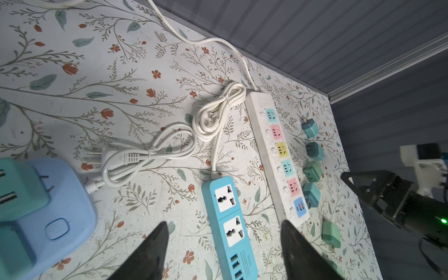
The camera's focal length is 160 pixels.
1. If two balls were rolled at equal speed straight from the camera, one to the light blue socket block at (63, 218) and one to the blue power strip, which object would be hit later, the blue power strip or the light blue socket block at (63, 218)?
The blue power strip
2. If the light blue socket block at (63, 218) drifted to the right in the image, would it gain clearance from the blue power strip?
No
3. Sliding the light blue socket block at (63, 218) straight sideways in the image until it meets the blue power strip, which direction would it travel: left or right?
Right
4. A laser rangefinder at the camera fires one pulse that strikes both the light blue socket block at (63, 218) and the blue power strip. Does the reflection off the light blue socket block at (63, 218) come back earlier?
Yes
